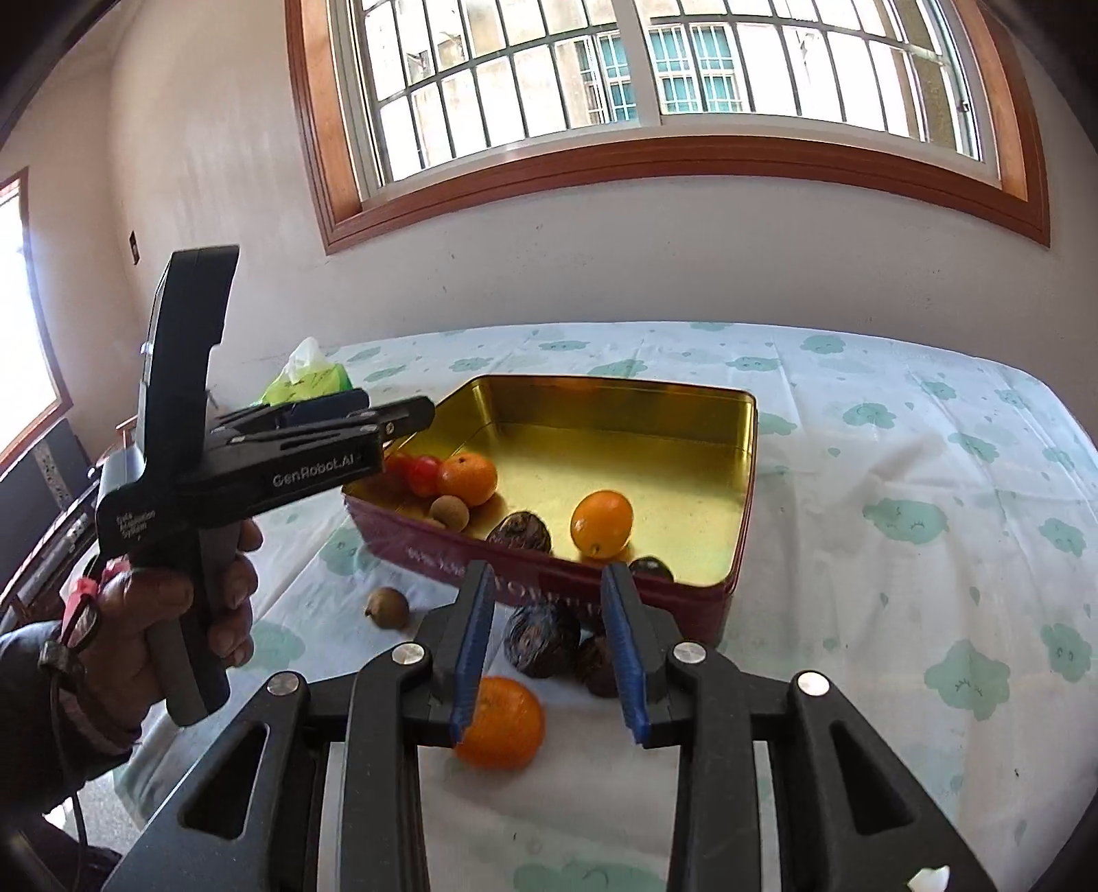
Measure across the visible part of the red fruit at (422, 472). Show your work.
True size ≈ 3.1 cm
Opposite edges: (421, 496), (424, 455)
Size in pixels = √((424 - 421)² + (496 - 455)²) = 41 px
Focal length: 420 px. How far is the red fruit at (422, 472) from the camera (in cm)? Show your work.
Depth = focal length · true size / size in pixels = 420 · 3.1 / 41 = 31.8 cm
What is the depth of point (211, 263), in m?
0.099
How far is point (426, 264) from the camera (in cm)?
78.6
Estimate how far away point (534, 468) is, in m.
0.326
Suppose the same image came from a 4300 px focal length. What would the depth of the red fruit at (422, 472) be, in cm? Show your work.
Depth = focal length · true size / size in pixels = 4300 · 3.1 / 41 = 325.1 cm
